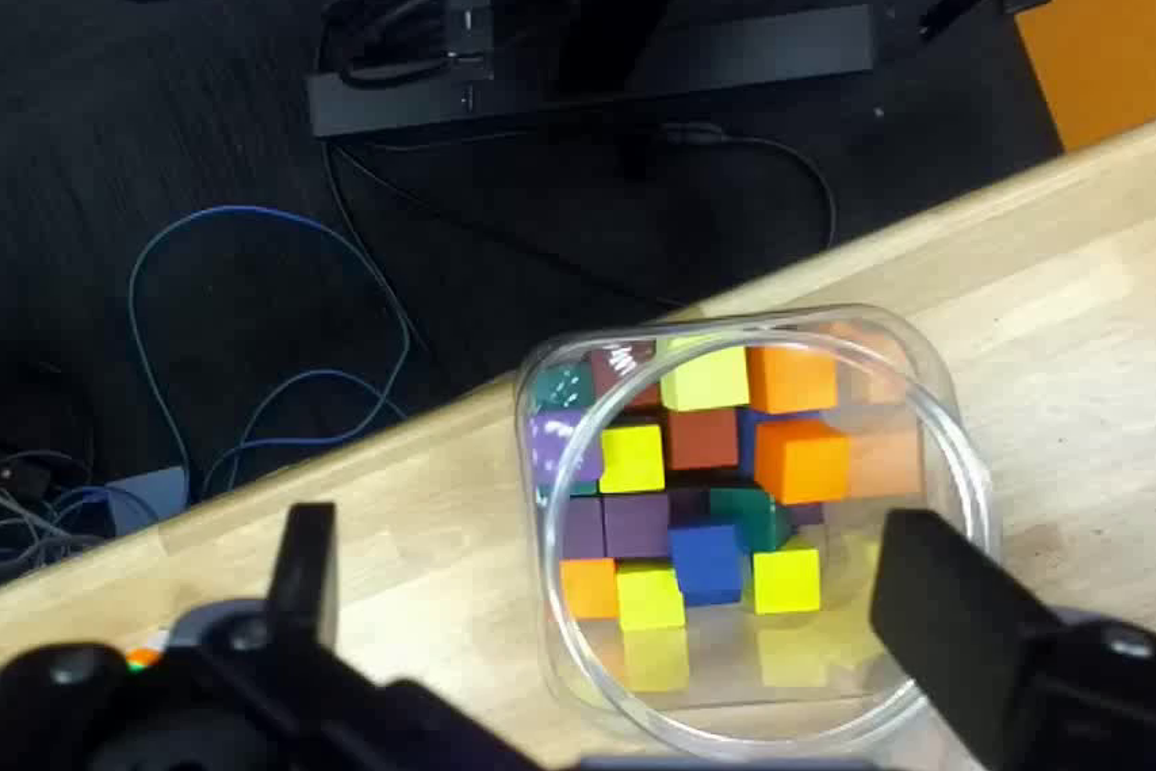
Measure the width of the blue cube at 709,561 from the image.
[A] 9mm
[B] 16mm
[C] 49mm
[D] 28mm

D

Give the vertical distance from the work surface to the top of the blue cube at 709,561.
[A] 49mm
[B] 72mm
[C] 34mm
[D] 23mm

B

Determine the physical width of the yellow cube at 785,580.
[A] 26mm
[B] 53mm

A

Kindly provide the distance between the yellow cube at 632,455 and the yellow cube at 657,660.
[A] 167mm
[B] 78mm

B

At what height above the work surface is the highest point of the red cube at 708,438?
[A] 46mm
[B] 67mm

B

